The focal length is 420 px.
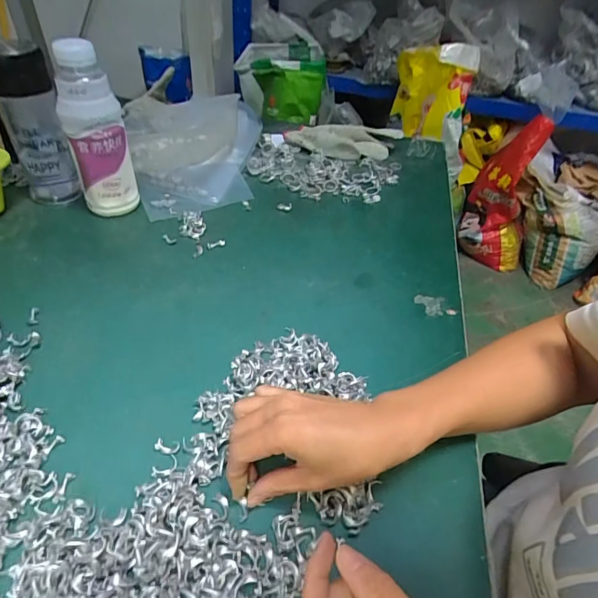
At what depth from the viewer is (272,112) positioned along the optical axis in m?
1.605

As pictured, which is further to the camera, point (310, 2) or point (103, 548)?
point (310, 2)

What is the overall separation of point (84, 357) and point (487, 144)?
1.776m

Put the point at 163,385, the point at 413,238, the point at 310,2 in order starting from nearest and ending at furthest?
the point at 163,385
the point at 413,238
the point at 310,2

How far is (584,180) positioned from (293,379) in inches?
72.04

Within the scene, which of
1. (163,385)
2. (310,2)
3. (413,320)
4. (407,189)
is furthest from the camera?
(310,2)

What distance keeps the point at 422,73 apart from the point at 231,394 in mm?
1475

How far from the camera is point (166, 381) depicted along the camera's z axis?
37.3 centimetres

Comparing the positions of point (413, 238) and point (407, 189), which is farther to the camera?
point (407, 189)

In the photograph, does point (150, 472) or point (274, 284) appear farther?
point (274, 284)

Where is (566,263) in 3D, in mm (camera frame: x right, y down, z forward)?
(1074, -143, 1676)

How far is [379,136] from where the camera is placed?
0.740m

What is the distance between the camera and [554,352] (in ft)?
1.099

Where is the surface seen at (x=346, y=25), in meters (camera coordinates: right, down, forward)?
(0.190, -1.095, 1.667)

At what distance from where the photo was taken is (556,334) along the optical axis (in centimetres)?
34.4

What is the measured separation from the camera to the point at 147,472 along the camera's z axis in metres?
0.310

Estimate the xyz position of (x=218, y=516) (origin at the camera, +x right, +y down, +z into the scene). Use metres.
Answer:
(-0.055, 0.150, 0.286)

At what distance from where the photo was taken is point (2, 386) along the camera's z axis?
34.5 cm

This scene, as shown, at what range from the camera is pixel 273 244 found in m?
0.527

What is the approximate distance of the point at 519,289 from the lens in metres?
1.745

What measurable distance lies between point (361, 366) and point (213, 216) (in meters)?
0.302

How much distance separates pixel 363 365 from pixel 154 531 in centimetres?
21.5
